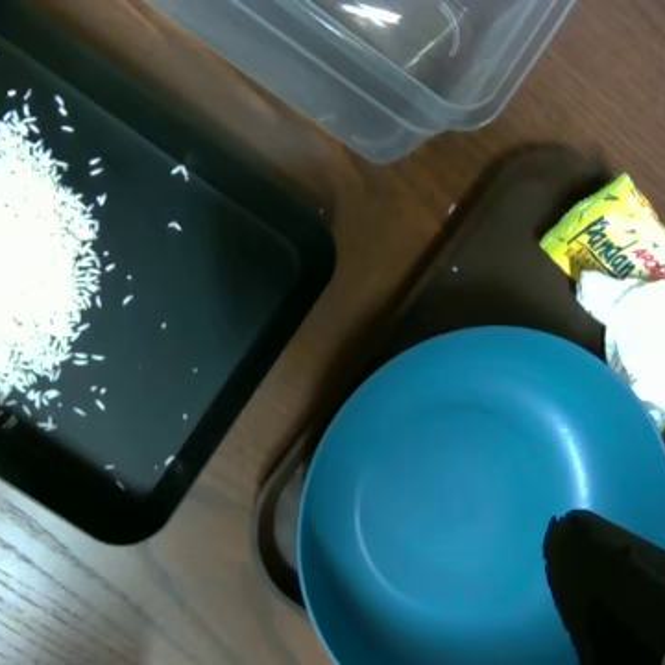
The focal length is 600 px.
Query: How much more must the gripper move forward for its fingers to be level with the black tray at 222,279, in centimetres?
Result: Approximately 23.4 centimetres
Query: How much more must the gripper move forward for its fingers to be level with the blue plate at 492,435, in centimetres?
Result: Approximately 21.0 centimetres
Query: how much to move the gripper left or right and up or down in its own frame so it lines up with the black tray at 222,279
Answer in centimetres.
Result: Left: 2.1 centimetres / down: 4.4 centimetres
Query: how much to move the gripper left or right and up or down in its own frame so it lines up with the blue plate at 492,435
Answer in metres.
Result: Right: 0.132 metres / down: 0.129 metres
